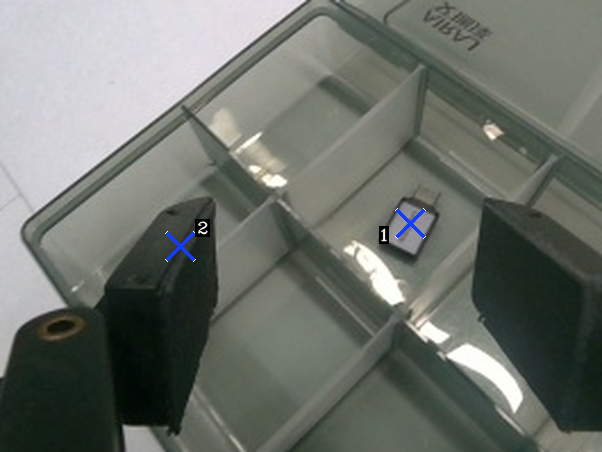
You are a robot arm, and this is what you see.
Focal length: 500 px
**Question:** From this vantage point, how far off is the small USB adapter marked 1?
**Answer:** 6.7 inches.

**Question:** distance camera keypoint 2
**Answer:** 3.2 inches.

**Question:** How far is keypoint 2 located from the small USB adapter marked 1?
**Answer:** 4.2 inches.

